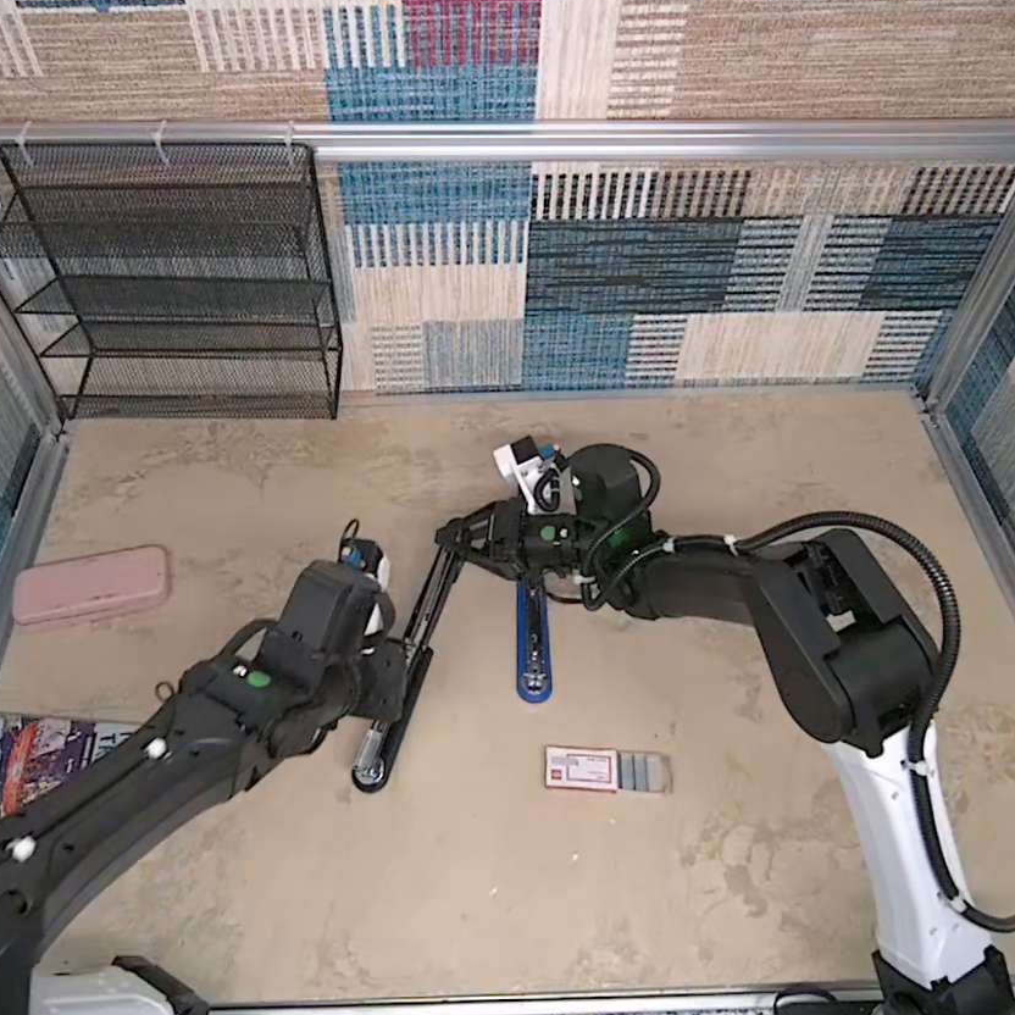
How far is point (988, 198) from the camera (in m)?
1.07
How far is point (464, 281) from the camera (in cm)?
114.6
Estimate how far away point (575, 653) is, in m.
1.00
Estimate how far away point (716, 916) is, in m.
0.83
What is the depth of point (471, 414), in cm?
122.9
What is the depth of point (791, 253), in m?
1.14
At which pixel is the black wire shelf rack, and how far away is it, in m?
(156, 282), 1.135 m
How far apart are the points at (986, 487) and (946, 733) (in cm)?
40.2
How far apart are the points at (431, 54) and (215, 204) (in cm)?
29.8
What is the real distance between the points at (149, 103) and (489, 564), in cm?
58.6
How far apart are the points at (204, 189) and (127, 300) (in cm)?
19.7
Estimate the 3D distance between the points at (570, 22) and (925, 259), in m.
0.55
